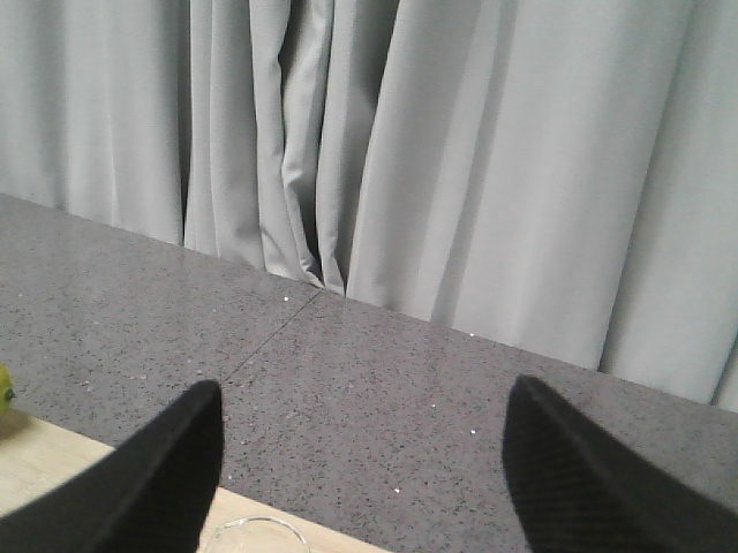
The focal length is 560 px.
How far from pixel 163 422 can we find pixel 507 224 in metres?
0.550

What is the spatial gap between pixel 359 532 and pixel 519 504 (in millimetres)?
293

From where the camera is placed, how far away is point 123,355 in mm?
504

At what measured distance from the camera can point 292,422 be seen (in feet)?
1.495

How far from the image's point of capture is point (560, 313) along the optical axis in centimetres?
59.2

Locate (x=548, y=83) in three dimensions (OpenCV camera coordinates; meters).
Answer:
(0.167, -0.173, 0.542)

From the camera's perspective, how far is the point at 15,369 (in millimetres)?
465

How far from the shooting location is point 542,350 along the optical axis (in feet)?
2.013

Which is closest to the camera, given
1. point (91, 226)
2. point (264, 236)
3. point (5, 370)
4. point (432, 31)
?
point (5, 370)

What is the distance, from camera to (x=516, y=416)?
10.8 centimetres

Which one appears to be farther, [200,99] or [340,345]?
[200,99]

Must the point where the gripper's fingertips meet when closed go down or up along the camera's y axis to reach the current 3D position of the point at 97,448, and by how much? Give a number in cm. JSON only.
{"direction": "down", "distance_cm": 9.0}

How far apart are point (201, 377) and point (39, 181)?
1.524ft

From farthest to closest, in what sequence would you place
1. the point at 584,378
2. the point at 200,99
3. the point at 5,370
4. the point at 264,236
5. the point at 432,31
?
the point at 264,236 > the point at 200,99 > the point at 584,378 > the point at 432,31 > the point at 5,370

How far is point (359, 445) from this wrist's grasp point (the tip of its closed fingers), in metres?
0.344

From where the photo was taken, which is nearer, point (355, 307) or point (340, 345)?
point (340, 345)

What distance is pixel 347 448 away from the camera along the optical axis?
1.439 feet

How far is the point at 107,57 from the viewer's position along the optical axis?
26.12 inches

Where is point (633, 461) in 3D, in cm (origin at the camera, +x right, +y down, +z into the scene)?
(3.7, 2.8, 8.2)

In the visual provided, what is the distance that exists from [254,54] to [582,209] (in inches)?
14.44

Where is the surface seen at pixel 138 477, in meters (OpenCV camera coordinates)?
(-0.031, 0.029, 0.076)

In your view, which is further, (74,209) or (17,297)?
(74,209)

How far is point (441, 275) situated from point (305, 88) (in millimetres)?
252

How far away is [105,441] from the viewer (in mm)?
409

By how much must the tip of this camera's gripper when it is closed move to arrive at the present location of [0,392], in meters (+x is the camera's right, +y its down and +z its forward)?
(-0.237, 0.049, 0.243)

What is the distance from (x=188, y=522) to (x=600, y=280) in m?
0.546

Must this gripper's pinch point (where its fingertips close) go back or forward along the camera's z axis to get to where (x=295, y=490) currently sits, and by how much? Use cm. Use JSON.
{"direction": "forward", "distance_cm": 27.6}
